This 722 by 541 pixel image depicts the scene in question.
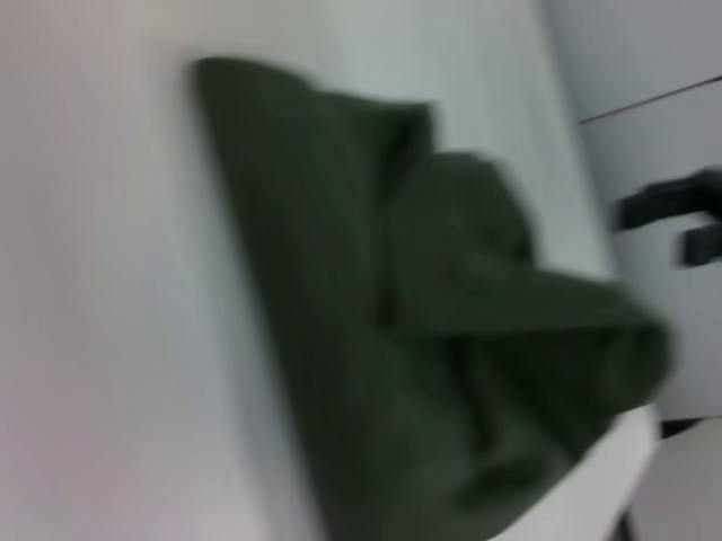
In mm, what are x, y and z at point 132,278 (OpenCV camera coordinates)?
(-76, 1, 237)

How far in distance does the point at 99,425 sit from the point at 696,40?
0.776 metres

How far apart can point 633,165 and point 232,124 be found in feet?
2.165

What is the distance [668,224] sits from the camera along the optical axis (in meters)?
0.815

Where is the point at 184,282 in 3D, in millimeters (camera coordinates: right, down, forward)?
(-63, 3, 256)

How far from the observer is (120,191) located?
241 mm

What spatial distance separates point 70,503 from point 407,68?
35.3 cm

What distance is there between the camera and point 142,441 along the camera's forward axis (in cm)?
22.6

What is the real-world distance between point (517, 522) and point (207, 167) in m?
0.305

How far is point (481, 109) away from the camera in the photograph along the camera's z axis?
0.564m

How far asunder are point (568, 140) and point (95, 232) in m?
0.643

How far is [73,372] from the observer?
0.696 ft

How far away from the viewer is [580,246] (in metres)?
0.718

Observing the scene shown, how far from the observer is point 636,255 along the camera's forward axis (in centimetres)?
84.0

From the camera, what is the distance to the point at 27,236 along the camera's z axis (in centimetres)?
21.0

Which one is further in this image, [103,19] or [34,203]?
[103,19]

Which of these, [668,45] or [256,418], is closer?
[256,418]

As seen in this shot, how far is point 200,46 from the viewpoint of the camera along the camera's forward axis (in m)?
0.294

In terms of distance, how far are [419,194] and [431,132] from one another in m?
0.057

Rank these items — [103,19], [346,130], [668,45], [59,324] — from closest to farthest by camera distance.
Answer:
[59,324], [103,19], [346,130], [668,45]

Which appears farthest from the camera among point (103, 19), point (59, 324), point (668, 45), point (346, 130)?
point (668, 45)

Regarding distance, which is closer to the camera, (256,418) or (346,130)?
(256,418)

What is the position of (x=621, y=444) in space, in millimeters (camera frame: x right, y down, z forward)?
(257, 164, 668)
